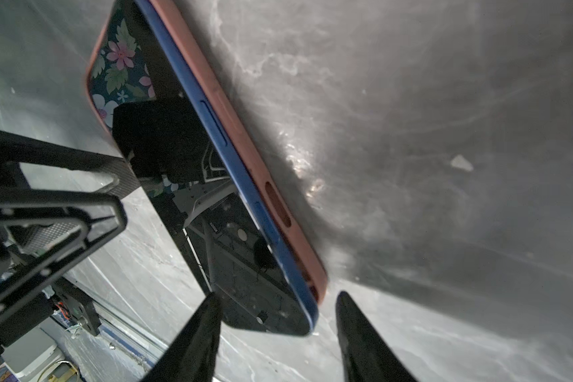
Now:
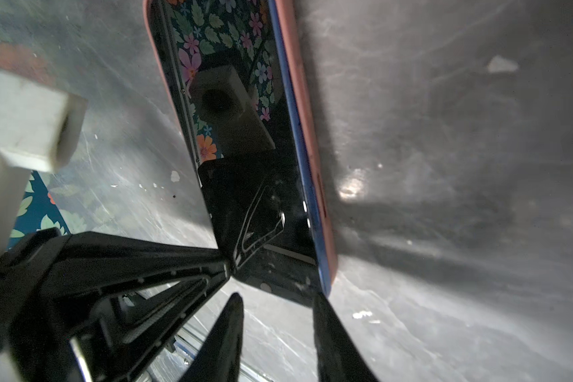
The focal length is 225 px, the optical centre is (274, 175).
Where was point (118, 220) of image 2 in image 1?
hidden
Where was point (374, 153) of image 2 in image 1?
[344, 201]
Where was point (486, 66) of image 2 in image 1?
[450, 160]
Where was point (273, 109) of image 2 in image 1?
moved
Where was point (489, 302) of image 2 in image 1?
[408, 333]
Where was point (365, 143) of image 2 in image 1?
[337, 191]
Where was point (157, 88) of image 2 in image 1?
hidden
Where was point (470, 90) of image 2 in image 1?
[434, 174]
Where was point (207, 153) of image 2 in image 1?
moved
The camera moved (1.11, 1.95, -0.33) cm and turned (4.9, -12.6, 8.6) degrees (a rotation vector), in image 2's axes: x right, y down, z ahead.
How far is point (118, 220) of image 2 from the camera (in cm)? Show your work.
In image 1: hidden, so can't triangulate
Depth by eye: about 28.2 cm
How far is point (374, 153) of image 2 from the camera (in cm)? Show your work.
In image 1: (344, 201)
Lens distortion: small
With the camera's turn undone = (344, 201) rotated by (-4.9, 12.6, -8.6) degrees = (410, 208)
Disparity in y = 208 - 153 = 55 px
Pixels from centre = 208 - 175 = 33 px
Depth = (focal length * move down - pixels from centre * move ahead) / disparity = (225 * 1.95 - 33 * (-0.33)) / 55 = (438.75 - (-10.89)) / 55 = 449.64 / 55 = 8.2 cm
